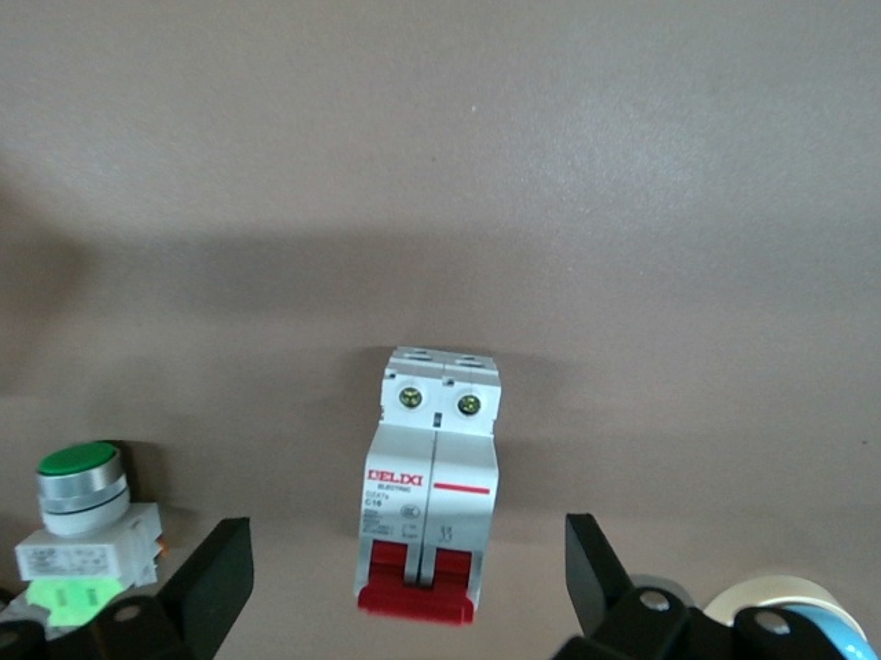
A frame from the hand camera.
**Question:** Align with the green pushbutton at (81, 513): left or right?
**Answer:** Left.

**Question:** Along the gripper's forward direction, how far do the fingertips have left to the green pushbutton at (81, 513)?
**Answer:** 3.0 cm forward.

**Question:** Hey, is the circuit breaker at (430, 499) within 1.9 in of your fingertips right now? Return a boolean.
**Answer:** True

